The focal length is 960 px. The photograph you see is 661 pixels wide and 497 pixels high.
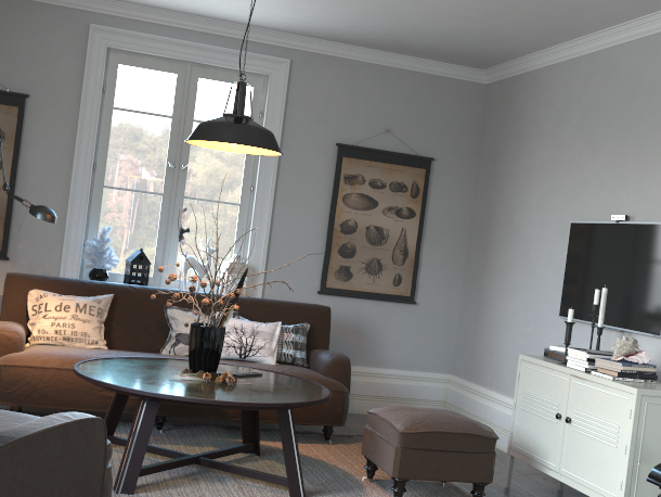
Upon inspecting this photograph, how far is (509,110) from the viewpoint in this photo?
7106 mm

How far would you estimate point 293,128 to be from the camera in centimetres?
712

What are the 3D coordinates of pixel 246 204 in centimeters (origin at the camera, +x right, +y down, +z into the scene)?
(-62, -32, 709)

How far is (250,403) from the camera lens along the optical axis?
4305mm

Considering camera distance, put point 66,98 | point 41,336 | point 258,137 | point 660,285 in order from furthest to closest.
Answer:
1. point 66,98
2. point 41,336
3. point 660,285
4. point 258,137

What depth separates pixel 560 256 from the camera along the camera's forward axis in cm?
615

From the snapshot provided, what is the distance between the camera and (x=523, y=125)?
22.5 ft

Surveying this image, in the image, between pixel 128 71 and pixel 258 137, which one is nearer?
pixel 258 137

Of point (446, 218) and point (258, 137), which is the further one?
point (446, 218)

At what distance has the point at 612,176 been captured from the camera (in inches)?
224

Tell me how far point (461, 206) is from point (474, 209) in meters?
0.10

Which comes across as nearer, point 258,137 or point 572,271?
point 258,137

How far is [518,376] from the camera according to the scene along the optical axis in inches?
213

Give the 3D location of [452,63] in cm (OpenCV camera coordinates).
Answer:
(93, -141, 735)

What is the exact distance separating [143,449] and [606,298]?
256 centimetres

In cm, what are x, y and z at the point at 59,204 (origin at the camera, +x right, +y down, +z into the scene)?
(-188, -30, 668)

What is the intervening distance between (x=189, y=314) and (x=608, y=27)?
10.3 ft

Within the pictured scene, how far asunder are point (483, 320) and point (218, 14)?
2.92 meters

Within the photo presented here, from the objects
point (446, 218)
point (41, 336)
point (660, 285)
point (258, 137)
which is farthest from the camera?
point (446, 218)

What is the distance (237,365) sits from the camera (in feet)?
18.1

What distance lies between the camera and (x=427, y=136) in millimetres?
7424

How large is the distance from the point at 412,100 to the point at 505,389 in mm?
2307

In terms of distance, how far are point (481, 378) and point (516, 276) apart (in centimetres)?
85
